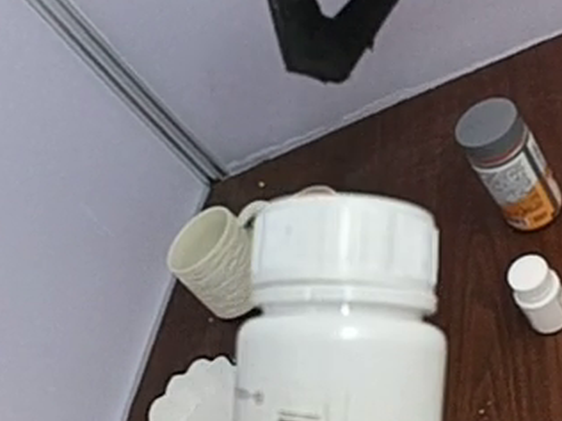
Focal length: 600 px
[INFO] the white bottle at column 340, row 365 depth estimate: 77mm
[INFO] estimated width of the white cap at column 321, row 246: 15mm
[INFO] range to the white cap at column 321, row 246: 83mm
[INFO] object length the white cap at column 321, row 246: 28mm
